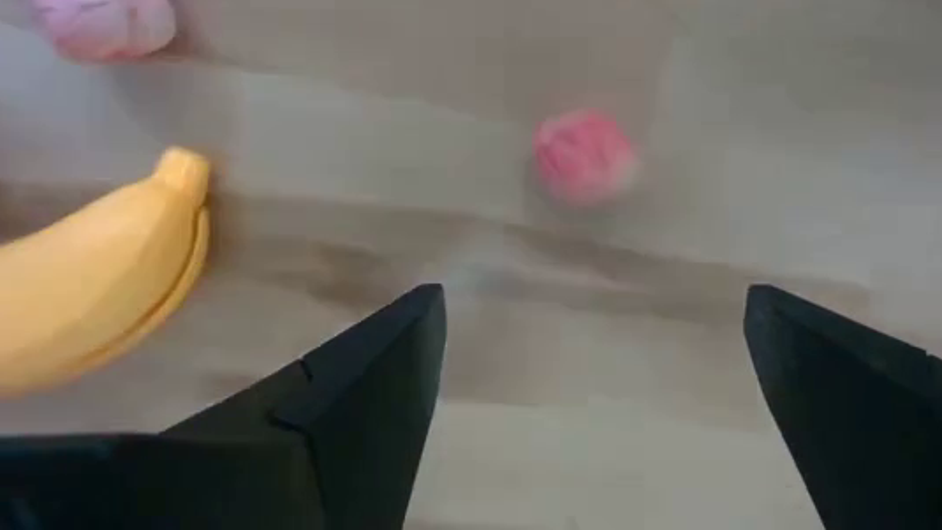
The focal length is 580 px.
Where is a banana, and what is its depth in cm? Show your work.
Location: (94, 270)
Edges: (67, 216), (138, 341)
Size in the image = √((138 − 67)² + (341 − 216)²) = 144 px
Physical size ≈ 3.4 cm
Distance from the camera = focal length × physical size / size in the image = 580 × 3.4 / 144 = 13.7 cm
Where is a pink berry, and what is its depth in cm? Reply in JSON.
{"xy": [581, 159], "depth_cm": 14.2}
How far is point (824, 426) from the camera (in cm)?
8.3
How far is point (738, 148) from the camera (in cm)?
16.6
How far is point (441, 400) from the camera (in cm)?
17.5
